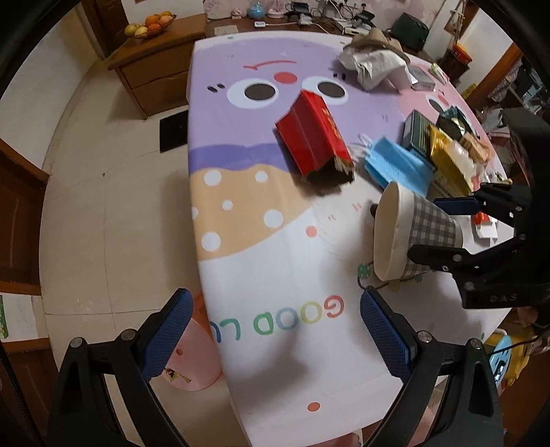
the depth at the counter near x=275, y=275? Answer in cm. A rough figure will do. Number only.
18
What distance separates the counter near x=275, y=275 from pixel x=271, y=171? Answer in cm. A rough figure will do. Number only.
10
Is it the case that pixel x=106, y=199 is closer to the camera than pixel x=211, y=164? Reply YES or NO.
NO.
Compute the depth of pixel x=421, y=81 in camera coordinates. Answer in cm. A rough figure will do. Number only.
25
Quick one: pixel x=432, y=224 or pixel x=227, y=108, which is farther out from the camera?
pixel x=227, y=108
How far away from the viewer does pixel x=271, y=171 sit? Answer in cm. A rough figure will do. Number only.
20
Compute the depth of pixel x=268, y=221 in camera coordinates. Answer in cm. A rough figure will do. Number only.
19
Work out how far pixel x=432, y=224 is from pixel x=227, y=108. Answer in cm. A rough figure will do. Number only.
25
